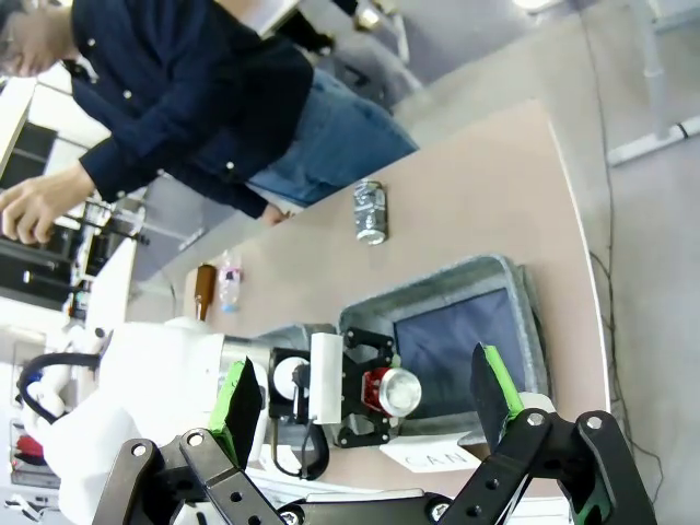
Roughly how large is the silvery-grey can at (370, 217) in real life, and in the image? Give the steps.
Physical size ≈ 11.9 cm
Edge pixels: (370, 181), (370, 244)
Size in the image = 244 - 181 = 63 px
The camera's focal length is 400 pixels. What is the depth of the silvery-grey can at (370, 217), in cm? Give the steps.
Depth = focal length * physical size / size in the image = 400 * 11.9 / 63 = 75.6 cm
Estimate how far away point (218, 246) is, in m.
3.031
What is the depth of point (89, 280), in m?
4.345
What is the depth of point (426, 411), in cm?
58.6
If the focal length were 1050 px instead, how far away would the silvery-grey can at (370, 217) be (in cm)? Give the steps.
Depth = focal length * physical size / size in the image = 1050 * 11.9 / 63 = 198.3 cm
